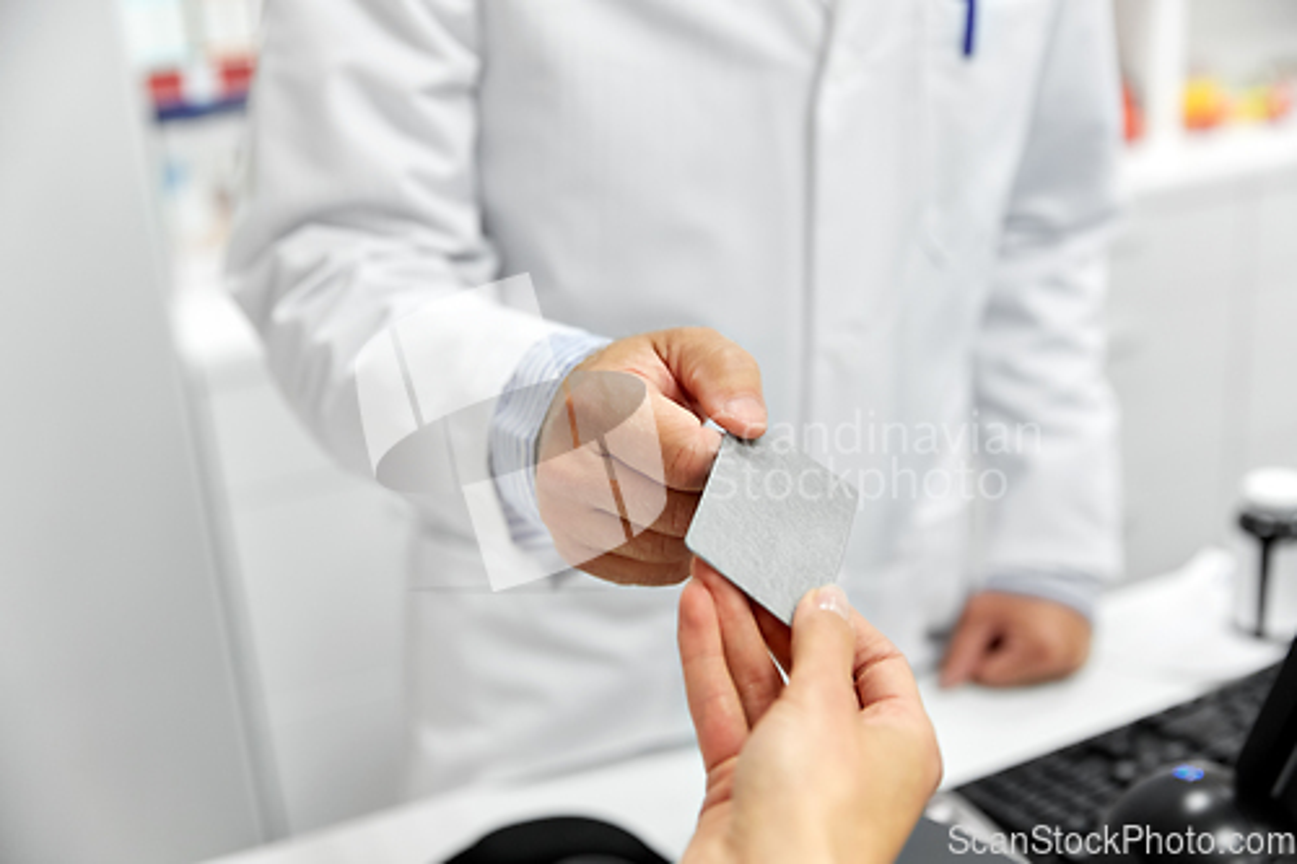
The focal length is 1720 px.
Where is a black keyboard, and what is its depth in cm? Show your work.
Pixel: (1119, 761)
Endpoints: (989, 816), (1277, 675)
Size in pixels = sqrt((1277 - 989)^2 + (816 - 675)^2) = 321 px
True size: about 24.0 cm
Depth = focal length * true size / size in pixels = 1720 * 24.0 / 321 = 128.6 cm
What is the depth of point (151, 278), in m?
1.440
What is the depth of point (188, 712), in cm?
149.0
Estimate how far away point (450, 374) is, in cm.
112.2
